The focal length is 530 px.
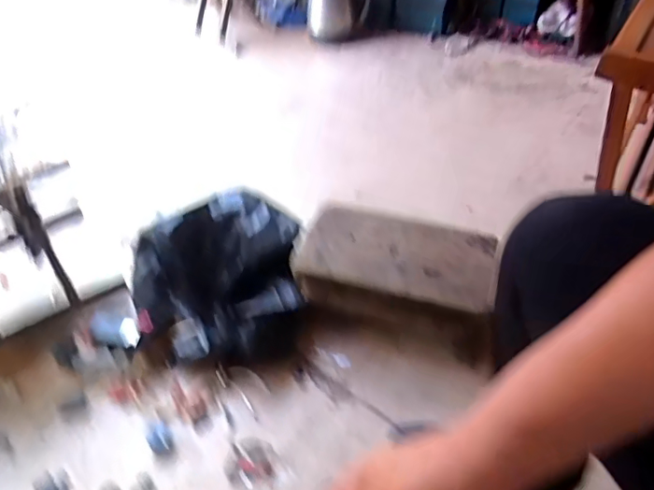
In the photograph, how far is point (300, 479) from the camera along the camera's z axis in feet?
2.324

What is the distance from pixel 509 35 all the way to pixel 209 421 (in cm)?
143.3

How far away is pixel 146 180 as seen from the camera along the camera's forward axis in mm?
1695

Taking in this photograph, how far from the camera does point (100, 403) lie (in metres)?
0.801

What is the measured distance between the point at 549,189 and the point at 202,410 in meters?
0.880

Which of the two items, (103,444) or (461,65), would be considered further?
(461,65)

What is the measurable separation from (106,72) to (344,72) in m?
0.998

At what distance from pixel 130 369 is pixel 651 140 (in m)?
1.316

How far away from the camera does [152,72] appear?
67.94 inches

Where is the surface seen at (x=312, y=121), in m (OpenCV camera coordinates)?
(-0.038, -0.321, 1.366)

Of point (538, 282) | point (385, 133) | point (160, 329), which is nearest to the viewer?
point (538, 282)

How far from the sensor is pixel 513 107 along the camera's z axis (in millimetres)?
1476

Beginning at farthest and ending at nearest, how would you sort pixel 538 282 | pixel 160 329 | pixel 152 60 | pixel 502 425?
pixel 152 60, pixel 160 329, pixel 538 282, pixel 502 425

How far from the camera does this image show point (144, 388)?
811 millimetres

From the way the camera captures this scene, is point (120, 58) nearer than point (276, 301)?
No

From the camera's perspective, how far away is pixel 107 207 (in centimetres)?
170.3

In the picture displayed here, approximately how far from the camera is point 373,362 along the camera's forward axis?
82.8 cm

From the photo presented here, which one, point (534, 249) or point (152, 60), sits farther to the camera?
point (152, 60)

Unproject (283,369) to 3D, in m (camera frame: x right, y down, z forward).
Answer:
(-0.068, 0.196, 0.827)

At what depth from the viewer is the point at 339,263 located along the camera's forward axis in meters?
0.784

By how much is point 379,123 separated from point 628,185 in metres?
0.699

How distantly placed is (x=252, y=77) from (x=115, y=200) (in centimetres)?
61.1

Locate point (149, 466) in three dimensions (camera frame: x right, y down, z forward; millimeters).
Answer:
(-245, 306, 731)
